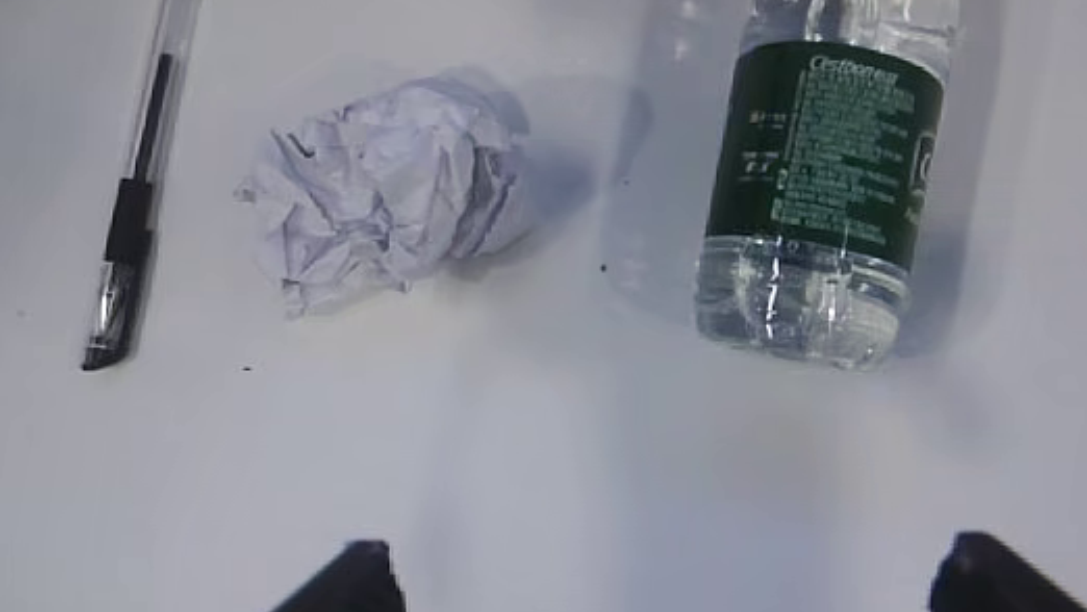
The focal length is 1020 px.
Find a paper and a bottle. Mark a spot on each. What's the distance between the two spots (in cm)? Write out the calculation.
Paper: pixel (388, 194), depth ≈ 28.9 cm
Bottle: pixel (833, 142), depth ≈ 26.8 cm
Gap across the image ≈ 12.3 cm
Depth gap = 28.9 − 26.8 = 2.1 cm
Straight-line distance = √(gap across the image² + depth gap²) = √(12.3² + 2.1²) = 12.5 cm
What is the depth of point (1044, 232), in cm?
31.3
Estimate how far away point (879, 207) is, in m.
0.27
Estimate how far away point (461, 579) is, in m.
0.34
